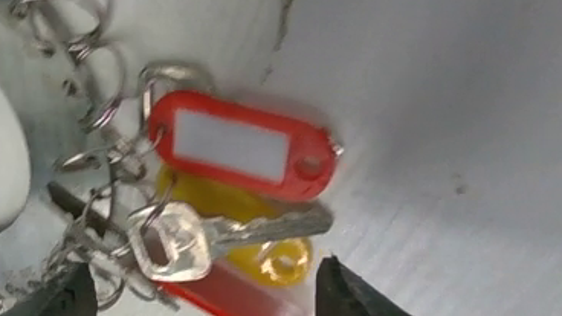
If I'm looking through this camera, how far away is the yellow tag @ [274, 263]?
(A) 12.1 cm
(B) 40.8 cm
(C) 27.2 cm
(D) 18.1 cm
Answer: D
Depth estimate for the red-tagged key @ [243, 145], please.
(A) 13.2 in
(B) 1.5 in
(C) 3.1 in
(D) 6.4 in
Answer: D
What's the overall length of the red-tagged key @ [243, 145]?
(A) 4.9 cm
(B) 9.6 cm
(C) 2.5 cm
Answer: A
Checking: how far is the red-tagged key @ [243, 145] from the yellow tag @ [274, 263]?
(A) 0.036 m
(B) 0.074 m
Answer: A
